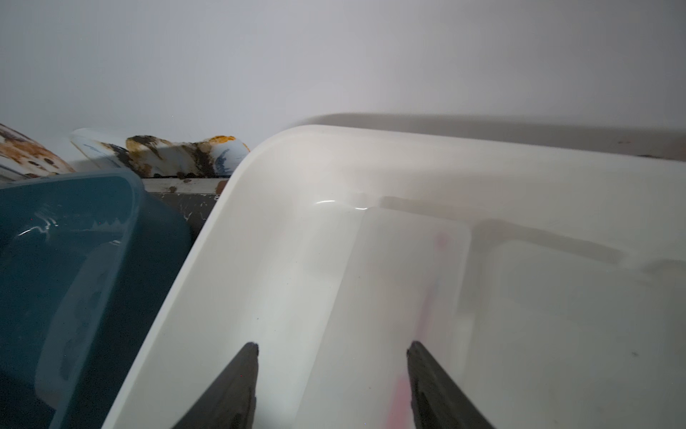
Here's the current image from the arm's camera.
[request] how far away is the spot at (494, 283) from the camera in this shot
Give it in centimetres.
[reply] 14.7cm.
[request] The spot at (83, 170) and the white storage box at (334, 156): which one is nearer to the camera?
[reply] The white storage box at (334, 156).
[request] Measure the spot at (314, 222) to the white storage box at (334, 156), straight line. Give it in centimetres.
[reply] 6.0cm.
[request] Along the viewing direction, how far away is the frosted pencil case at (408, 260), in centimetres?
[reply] 16.7cm.
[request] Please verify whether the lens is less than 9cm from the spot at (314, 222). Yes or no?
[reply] No.
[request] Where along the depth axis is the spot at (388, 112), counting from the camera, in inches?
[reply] 6.6in.
